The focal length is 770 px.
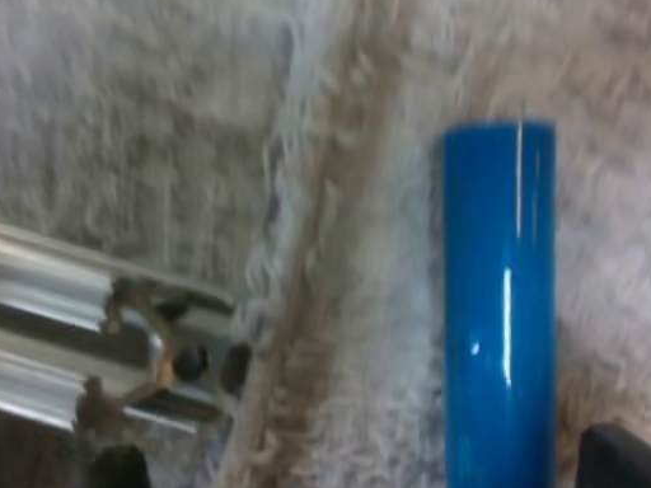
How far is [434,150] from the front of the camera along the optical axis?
5.35 inches

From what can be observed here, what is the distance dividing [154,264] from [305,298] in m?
0.028

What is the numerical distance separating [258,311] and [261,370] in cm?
1.0

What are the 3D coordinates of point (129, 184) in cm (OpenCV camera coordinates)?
(-3.5, -1.1, 14.0)

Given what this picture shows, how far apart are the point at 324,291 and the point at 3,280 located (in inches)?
2.07

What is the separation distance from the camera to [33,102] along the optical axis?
0.459 feet

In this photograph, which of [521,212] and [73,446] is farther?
[73,446]

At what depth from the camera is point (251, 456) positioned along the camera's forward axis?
0.458 ft

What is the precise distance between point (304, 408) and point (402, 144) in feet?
0.165

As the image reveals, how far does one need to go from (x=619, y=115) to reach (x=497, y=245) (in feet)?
0.111

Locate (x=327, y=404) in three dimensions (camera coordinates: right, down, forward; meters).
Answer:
(0.000, 0.029, 0.139)

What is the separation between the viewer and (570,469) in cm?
13.7

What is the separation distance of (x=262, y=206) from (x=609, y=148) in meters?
0.061

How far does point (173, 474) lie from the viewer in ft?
0.465

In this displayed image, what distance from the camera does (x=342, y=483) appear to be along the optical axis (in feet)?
0.459

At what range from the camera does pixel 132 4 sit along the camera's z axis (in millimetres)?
138

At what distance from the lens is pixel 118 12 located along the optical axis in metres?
0.138

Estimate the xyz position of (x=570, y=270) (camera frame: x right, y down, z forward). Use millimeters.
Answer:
(43, 5, 135)

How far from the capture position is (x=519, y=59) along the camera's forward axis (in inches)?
5.27
